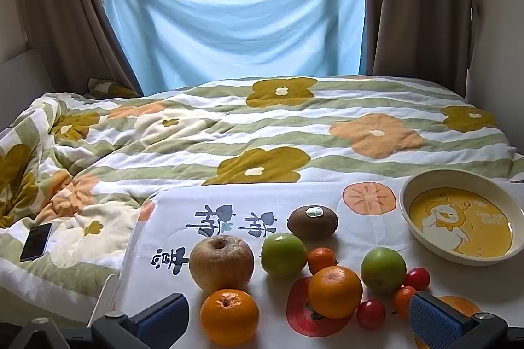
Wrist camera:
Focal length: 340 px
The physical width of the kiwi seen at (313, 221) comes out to 1.7 inches.
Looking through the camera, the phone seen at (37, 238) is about 28.6 inches away.
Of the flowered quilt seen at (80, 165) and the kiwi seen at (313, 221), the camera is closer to the kiwi.
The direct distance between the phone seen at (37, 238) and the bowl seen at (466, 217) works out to 38.9 inches.
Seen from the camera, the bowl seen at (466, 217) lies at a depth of 18.4 inches.
